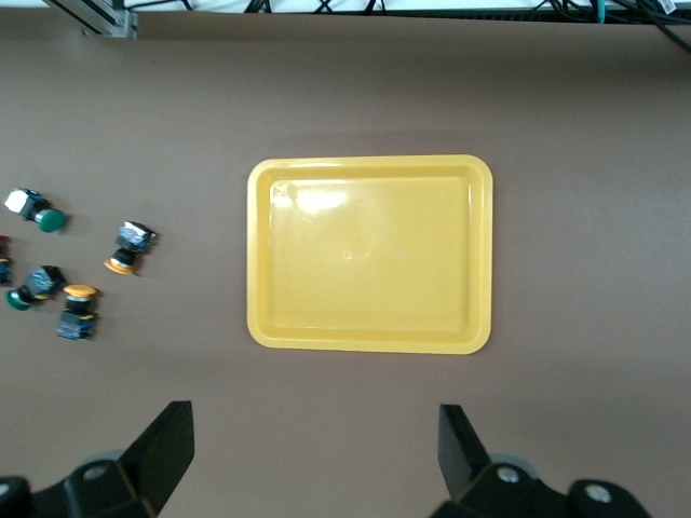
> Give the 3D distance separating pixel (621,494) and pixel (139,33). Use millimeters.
~779 mm
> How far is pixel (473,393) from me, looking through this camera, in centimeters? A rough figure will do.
~58 cm
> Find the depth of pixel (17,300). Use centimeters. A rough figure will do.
~64 cm
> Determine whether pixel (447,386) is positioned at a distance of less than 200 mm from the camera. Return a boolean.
false
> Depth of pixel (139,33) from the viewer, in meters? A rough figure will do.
~0.64 m
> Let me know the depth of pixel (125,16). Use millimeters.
~634 mm
